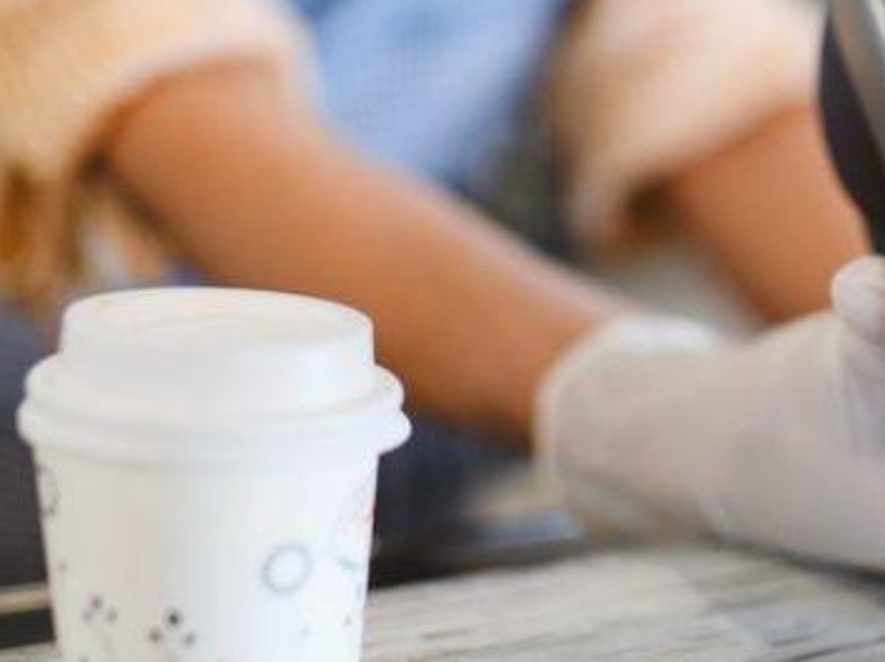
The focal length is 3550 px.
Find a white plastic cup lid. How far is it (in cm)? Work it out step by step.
Pixel: (214, 367)
Endpoints: (33, 367), (394, 377)
Span in pixels = √((394 − 33)² + (377 − 367)²) = 361 px
Actual span ≈ 6.4 cm
Distance from the camera = focal length × actual span / span in pixels = 3550 × 6.4 / 361 = 62.9 cm
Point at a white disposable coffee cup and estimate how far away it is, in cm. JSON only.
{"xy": [211, 545], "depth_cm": 62.4}
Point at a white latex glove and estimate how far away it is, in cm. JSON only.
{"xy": [831, 467], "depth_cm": 78.5}
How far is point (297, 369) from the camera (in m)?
0.629
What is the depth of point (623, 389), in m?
0.906
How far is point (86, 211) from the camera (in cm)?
108.3
